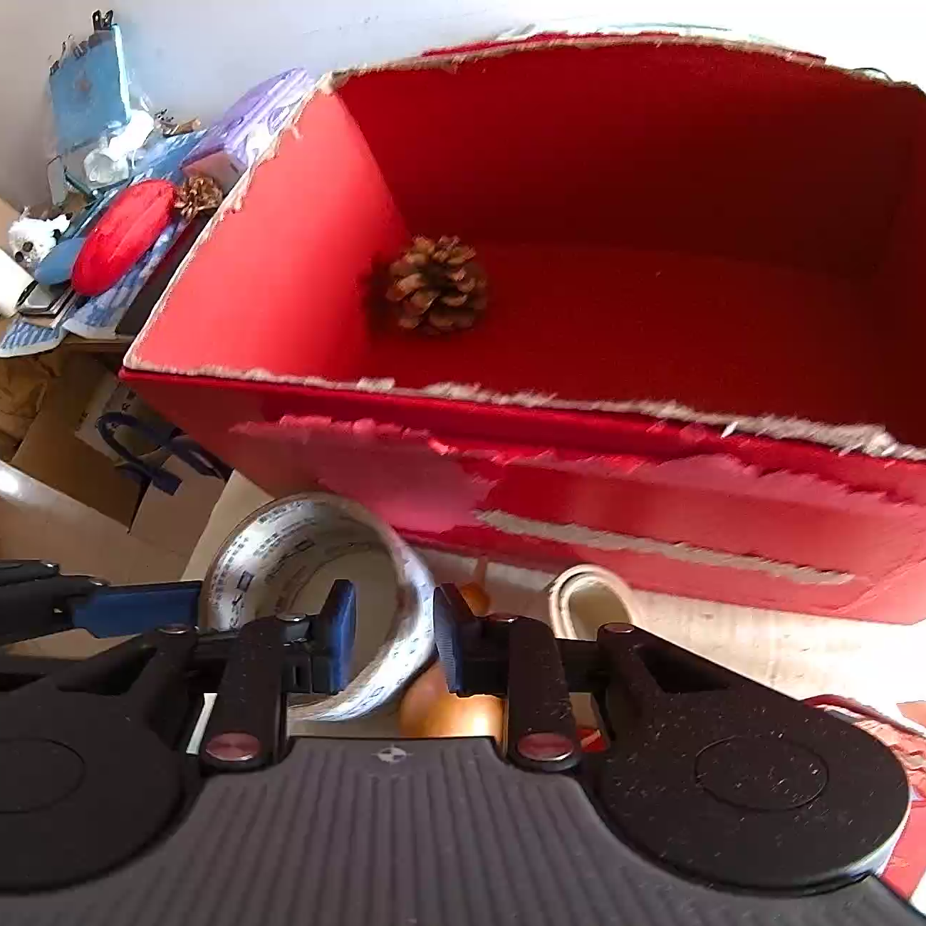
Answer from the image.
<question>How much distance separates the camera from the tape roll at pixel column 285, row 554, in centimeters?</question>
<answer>Close to 19.8cm.</answer>
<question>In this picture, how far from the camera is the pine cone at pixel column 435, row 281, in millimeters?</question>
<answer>Around 257mm.</answer>
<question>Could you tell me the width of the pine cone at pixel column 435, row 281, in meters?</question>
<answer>0.049m wide.</answer>
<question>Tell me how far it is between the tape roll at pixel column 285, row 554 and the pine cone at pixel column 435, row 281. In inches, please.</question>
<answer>Looks like 6.0in.</answer>
